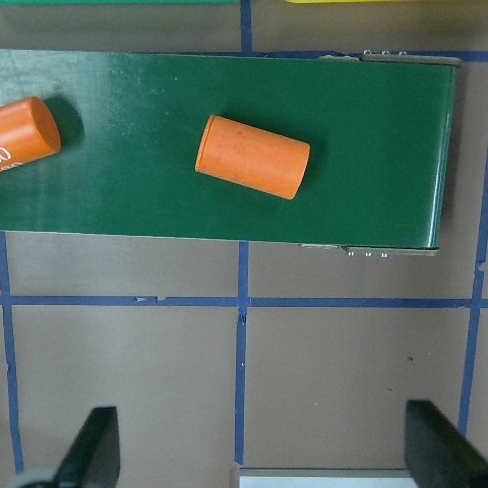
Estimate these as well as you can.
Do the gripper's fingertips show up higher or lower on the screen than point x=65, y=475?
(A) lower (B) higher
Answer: (B) higher
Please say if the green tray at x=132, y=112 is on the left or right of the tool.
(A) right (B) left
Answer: (B) left
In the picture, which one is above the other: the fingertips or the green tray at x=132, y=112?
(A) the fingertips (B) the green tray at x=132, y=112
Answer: (B) the green tray at x=132, y=112
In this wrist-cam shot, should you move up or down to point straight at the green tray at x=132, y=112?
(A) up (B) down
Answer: (A) up
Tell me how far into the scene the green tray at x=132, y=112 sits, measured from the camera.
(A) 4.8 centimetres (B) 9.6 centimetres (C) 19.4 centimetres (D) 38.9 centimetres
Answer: (D) 38.9 centimetres
